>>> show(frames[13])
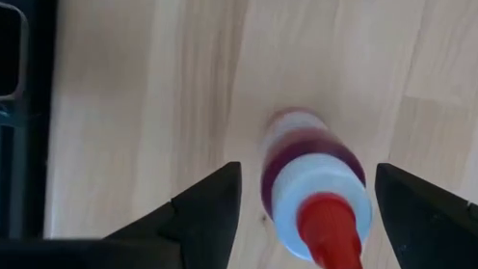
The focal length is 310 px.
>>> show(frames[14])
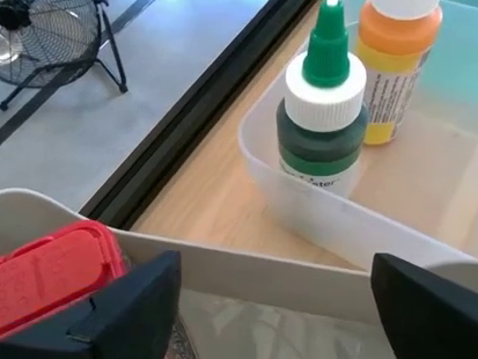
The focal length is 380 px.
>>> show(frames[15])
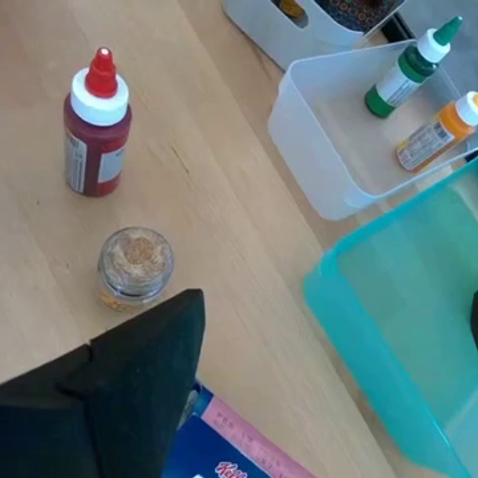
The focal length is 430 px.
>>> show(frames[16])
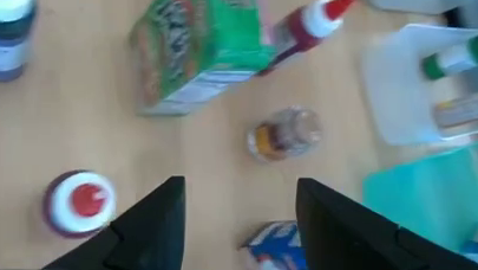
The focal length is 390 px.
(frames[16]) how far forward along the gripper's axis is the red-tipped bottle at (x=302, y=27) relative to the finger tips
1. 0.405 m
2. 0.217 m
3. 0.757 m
2. 0.217 m

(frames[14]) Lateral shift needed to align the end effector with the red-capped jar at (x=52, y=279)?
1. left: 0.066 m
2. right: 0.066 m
1. left: 0.066 m

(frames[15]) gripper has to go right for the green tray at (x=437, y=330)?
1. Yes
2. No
1. Yes

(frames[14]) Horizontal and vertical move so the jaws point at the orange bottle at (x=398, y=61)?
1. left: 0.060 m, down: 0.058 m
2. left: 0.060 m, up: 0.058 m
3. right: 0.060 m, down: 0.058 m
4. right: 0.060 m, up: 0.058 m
4. right: 0.060 m, up: 0.058 m

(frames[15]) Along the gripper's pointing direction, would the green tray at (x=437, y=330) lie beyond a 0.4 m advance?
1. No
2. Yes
1. No

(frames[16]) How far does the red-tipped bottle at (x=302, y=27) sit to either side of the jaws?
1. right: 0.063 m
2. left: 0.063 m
1. right: 0.063 m

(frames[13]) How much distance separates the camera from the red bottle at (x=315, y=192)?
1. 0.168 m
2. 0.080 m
2. 0.080 m

